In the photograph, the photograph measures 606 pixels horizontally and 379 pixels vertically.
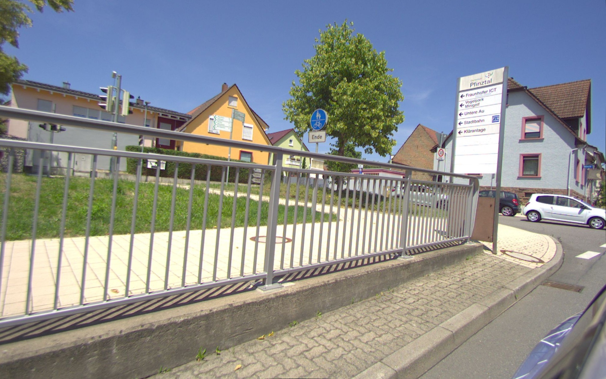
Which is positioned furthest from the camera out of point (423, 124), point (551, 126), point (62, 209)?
point (423, 124)

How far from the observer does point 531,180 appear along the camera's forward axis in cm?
2377

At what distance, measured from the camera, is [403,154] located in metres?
43.2

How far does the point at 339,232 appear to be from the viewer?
6.56 metres

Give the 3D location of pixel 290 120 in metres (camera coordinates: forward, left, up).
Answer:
(15.90, 0.44, 3.21)

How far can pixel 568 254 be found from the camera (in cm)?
756

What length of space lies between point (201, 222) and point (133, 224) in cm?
132

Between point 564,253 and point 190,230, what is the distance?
809 cm

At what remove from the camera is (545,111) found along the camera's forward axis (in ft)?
76.8

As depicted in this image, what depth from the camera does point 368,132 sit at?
1403cm

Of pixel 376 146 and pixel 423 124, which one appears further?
pixel 423 124

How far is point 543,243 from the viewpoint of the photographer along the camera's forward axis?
8.16 meters

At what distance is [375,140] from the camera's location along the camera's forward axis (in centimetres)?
1351

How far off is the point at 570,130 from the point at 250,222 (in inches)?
1015

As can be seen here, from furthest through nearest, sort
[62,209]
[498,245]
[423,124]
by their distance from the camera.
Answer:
[423,124] → [498,245] → [62,209]

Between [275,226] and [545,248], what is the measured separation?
6.46 metres

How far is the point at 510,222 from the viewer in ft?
47.7

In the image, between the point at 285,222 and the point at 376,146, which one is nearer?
the point at 285,222

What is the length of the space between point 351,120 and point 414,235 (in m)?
8.50

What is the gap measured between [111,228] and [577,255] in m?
10.2

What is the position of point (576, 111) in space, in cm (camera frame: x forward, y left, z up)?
(2337, -2068, 535)

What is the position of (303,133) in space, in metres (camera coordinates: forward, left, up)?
(17.66, -0.25, 2.85)

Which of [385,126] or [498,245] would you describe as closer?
[498,245]
